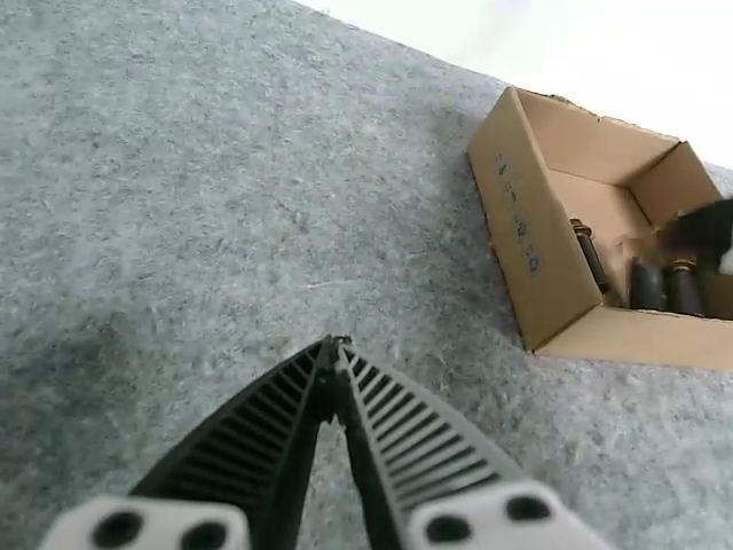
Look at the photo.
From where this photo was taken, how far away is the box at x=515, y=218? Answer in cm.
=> The camera is 28.4 centimeters from the box at x=515, y=218.
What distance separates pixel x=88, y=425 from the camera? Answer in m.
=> 0.170 meters or so.
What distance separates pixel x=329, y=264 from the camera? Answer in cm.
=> It's about 24.7 centimeters away.
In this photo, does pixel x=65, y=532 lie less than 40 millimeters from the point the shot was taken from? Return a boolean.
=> false
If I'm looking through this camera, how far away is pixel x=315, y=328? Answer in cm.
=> About 22.3 centimeters.
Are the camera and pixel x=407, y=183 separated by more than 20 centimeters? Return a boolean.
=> true
